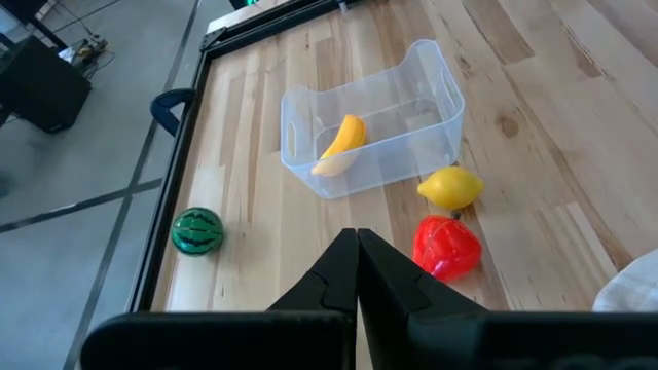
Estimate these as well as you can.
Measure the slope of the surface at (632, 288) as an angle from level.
0 degrees.

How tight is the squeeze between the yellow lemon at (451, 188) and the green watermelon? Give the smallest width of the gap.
25 centimeters.

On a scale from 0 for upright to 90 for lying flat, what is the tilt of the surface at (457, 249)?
75 degrees.

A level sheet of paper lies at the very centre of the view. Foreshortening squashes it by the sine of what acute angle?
50 degrees.

